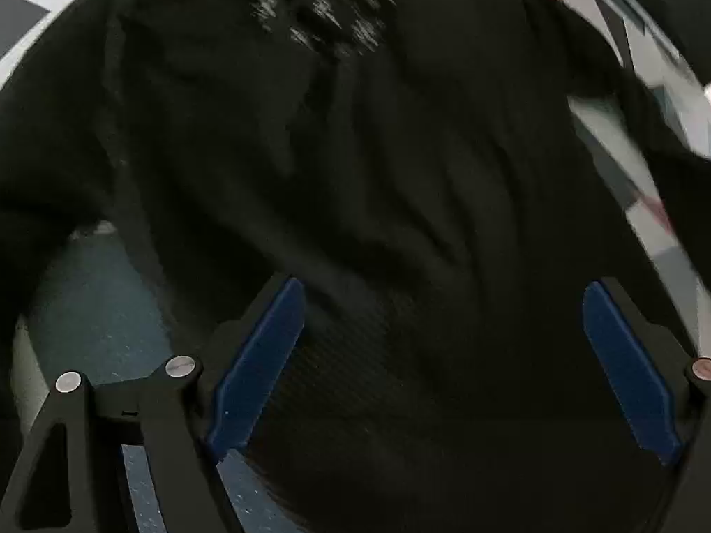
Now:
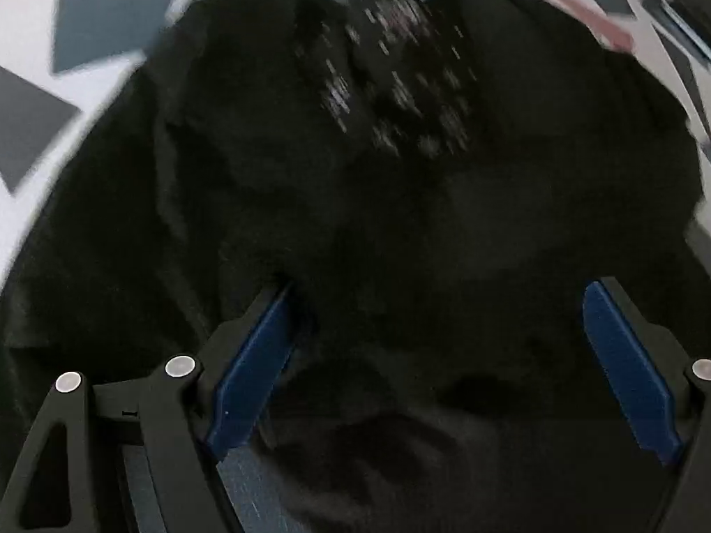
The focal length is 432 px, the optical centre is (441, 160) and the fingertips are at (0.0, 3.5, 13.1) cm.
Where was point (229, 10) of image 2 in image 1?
out of view
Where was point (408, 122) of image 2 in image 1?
[326, 30]
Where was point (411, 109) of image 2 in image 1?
[328, 17]
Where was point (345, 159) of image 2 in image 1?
[261, 47]
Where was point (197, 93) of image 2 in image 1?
out of view
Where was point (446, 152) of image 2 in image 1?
[356, 55]
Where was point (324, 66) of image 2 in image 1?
out of view
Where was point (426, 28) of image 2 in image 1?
out of view
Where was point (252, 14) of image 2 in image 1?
out of view
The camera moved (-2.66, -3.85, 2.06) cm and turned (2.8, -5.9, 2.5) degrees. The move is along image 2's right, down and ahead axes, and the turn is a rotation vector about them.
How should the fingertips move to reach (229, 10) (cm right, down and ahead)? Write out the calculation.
In image 1: out of view, so can't triangulate
Depth by eye ≈ 17.9 cm
Right of the camera ≈ -10.2 cm
Down from the camera ≈ -7.2 cm
Offset = (right, down, depth) - fingertips = (-10.2, -7.2, 17.9) - (0.0, 3.5, 13.1) = (-10.2, -10.7, 4.8) cm
If I closed now, would that point be between the fingertips? no
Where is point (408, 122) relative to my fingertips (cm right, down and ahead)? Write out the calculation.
In image 1: (326, 30)
Lens distortion: too large to triangulate
Depth by eye ≈ 19.4 cm
Right of the camera = (x - centre x) · depth / focal length = (408 - 441) · 19.4 / 432 = -1.5 cm
Down from the camera = (y - centre y) · depth / focal length = (122 - 160) · 19.4 / 432 = -1.7 cm
Offset = (right, down, depth) - fingertips = (-1.5, -1.7, 19.4) - (0.0, 3.5, 13.1) = (-1.5, -5.2, 6.3) cm
If I closed now, would that point be between the fingertips? no
